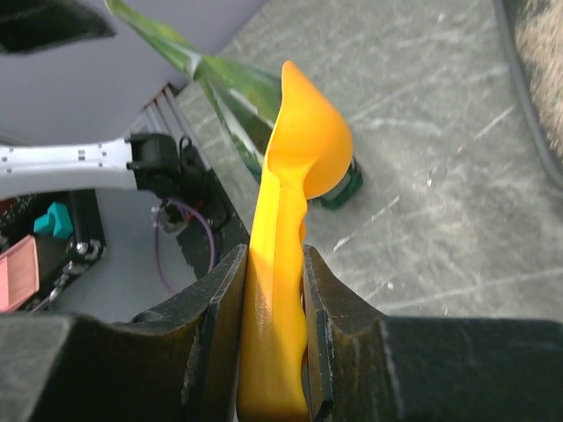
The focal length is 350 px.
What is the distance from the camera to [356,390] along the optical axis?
0.045m

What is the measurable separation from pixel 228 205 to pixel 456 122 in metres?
0.372

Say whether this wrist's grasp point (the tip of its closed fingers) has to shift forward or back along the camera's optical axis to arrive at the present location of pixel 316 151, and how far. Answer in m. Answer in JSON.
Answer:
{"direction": "forward", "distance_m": 0.027}

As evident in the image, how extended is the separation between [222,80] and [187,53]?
0.041 metres

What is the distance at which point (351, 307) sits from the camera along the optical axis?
81mm

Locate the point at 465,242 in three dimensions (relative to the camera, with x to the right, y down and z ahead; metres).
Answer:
(0.211, 0.039, 0.408)

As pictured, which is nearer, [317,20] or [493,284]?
[493,284]

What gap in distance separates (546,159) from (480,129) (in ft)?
0.370

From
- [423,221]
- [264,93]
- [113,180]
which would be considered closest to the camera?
[264,93]

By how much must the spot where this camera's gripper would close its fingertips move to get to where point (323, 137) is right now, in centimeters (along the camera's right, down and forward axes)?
(2.3, -5.5, 2.9)

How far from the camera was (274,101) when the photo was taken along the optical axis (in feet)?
1.263

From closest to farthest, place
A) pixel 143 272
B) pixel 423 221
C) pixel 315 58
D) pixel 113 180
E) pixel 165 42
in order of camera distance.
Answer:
pixel 165 42 < pixel 423 221 < pixel 113 180 < pixel 315 58 < pixel 143 272

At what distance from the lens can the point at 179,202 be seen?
60.2 centimetres

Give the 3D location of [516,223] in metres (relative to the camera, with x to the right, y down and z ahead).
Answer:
(0.259, 0.016, 0.389)

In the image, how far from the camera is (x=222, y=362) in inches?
3.38

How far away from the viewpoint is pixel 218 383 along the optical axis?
82mm

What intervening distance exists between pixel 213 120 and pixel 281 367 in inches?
25.09

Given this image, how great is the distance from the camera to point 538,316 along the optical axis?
0.356 m

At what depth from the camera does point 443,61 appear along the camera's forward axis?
485 mm

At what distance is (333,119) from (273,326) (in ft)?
0.384

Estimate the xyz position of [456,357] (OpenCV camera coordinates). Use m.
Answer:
(0.015, 0.013, 0.031)

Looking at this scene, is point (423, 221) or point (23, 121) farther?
point (23, 121)

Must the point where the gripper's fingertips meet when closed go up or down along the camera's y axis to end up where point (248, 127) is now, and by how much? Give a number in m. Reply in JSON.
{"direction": "up", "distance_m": 0.097}

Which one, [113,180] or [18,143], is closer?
[113,180]

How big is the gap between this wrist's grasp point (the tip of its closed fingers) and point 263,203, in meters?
0.022

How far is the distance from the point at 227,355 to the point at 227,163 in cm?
55.9

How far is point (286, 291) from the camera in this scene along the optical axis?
11.9 centimetres
